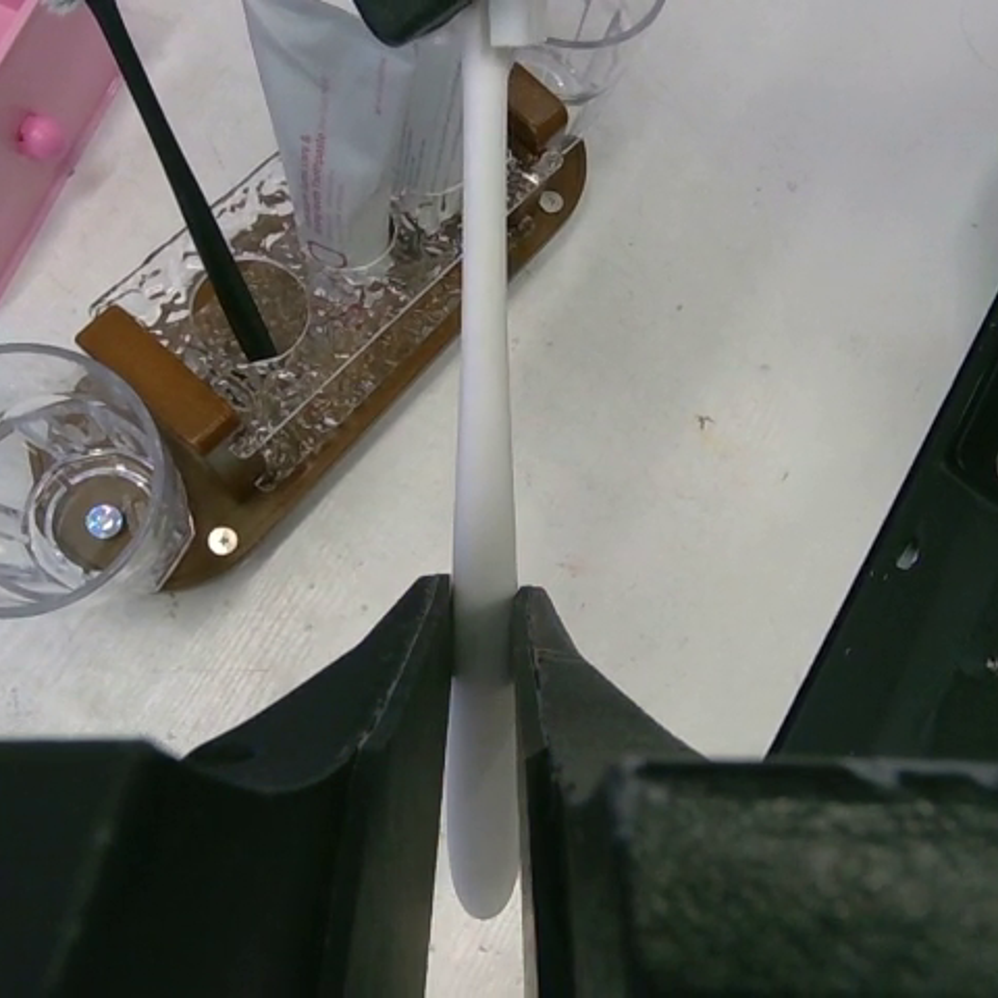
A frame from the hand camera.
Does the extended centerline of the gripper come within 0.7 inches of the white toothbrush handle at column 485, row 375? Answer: Nope
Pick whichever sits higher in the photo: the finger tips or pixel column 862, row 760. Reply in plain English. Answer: The finger tips are higher in the photo.
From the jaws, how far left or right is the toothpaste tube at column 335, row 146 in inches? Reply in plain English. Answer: That's 1.9 inches to the left.
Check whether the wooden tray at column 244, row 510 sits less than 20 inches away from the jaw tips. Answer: Yep
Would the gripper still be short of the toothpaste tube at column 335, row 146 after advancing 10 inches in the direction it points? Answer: Nope
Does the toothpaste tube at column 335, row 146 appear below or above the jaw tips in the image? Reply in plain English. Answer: In the image, the toothpaste tube at column 335, row 146 is above the jaw tips.
